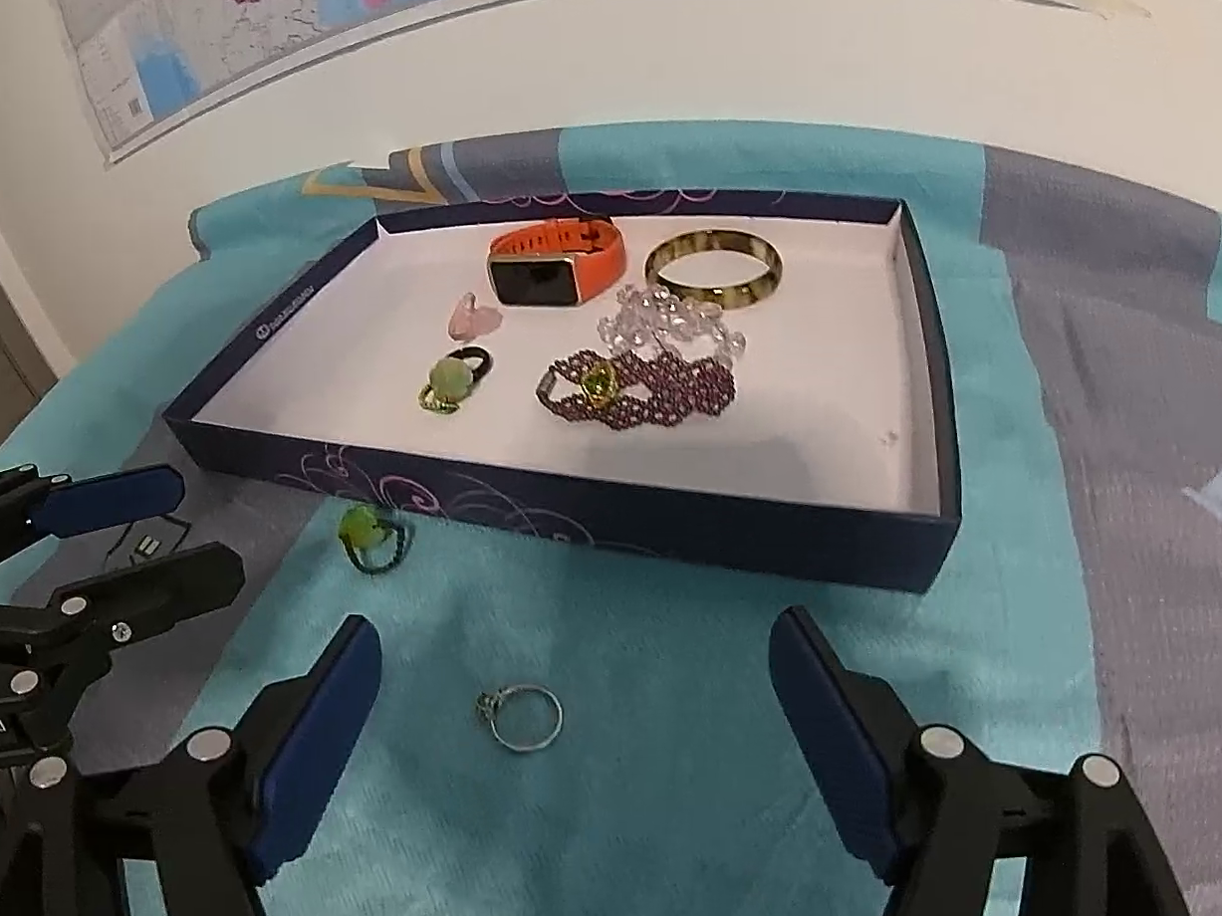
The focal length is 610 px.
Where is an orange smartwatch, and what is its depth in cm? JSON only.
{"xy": [549, 263], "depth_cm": 25.4}
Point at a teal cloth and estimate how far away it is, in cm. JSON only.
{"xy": [643, 892], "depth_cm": 10.7}
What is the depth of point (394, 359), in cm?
26.8
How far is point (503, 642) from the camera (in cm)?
15.9
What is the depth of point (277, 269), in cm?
41.8
